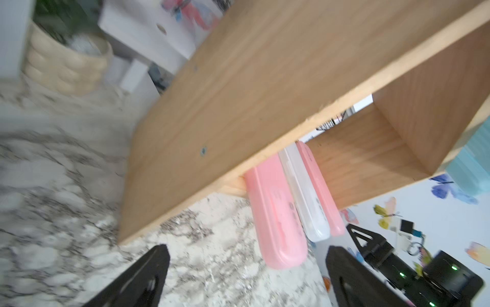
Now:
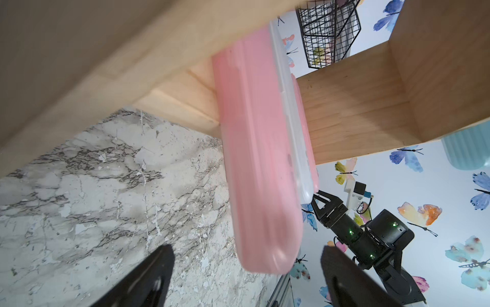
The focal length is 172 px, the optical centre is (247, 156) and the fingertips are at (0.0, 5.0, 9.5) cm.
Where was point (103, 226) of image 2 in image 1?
[179, 271]
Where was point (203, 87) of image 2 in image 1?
[237, 178]
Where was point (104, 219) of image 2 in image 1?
[179, 266]
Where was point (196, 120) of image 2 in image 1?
[235, 191]
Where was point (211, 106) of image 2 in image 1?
[242, 184]
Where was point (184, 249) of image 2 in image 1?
[233, 298]
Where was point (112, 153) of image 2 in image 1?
[183, 218]
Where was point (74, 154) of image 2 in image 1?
[164, 220]
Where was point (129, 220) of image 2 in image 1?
[193, 267]
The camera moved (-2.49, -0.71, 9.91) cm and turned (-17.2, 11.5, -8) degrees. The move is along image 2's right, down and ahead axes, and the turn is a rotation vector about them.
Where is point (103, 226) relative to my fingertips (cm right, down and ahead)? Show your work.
Match in image 1: (179, 271)
Lens distortion: small
With the camera's turn undone = (179, 271) rotated by (17.2, -11.5, 8) degrees = (136, 203)
Disparity in x = 136 - 103 = 33 px
Pixels from centre = 136 - 247 = -111 px
Depth = (focal length · move right - pixels from centre · move ahead) / disparity = (172 · (-2.49) - (-111) · 9.91) / 33 = (-428.28 - (-1100.01)) / 33 = 671.73 / 33 = 20.4 cm
Right of the camera ≈ -17.1 cm
Down from the camera ≈ 7.7 cm
Offset = (right, down, depth) - fingertips = (-17.1, 7.7, 20.4) - (0.0, 5.0, 9.5) = (-17.1, 2.7, 10.9) cm
Between the fingers? no
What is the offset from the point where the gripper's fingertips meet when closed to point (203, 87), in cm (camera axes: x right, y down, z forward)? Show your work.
Match in image 1: (237, 178)
Lens distortion: small, but non-square pixels can throw off triangulation
Depth by eye ≈ 8.0 cm
Right of the camera ≈ -2.0 cm
Down from the camera ≈ -3.0 cm
Offset = (right, down, depth) - fingertips = (-2.0, -3.0, 8.0) - (0.0, 5.0, 9.5) = (-2.0, -8.0, -1.5) cm
Between the fingers? no
